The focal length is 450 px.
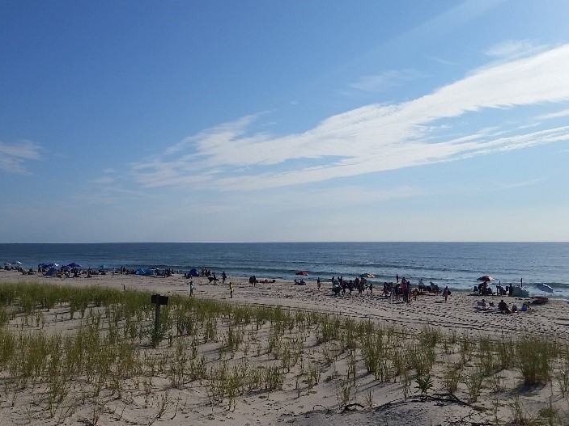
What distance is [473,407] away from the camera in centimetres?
518

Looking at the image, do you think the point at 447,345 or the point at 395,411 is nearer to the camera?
the point at 395,411

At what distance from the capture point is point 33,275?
44281 millimetres

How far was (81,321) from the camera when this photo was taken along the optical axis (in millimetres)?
10585

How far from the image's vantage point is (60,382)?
18.0 ft

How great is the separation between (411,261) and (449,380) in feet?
259

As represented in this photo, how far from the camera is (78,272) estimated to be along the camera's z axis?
44133 mm

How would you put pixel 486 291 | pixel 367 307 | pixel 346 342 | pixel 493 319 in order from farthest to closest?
pixel 486 291 > pixel 367 307 > pixel 493 319 > pixel 346 342

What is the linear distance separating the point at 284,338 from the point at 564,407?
5659mm

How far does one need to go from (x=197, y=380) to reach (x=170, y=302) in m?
7.51

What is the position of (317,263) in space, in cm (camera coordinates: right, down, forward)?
(567, 883, 7907)

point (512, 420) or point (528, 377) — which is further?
point (528, 377)

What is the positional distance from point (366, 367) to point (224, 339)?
323 centimetres

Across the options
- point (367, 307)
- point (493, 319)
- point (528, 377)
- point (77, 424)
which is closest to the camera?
point (77, 424)

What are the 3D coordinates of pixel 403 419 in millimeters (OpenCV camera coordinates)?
(1259, 2207, 4903)

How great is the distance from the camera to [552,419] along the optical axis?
15.4 feet

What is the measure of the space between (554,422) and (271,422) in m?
2.92

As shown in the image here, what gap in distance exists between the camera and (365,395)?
19.9ft

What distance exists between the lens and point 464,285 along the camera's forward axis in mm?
43470

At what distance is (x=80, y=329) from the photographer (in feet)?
27.1

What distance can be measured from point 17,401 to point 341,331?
7020 millimetres

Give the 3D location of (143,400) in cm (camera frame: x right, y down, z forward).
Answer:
(-182, 243, 564)

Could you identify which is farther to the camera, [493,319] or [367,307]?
[367,307]
